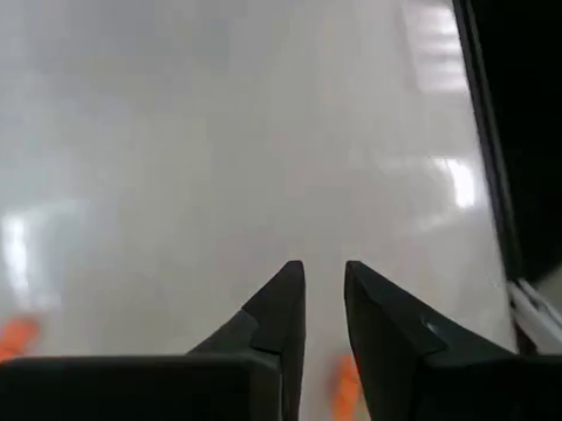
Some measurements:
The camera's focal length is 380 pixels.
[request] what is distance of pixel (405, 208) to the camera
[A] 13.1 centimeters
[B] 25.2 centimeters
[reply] B
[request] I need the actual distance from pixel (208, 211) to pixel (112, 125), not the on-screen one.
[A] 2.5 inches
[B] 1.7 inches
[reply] A
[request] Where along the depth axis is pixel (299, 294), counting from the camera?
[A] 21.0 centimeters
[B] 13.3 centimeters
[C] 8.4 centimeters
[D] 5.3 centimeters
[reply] C
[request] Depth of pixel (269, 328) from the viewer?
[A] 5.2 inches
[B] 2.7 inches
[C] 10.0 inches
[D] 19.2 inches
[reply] B
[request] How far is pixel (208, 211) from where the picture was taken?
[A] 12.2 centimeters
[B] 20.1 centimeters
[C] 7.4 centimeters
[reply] B
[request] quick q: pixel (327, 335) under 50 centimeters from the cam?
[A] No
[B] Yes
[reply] B
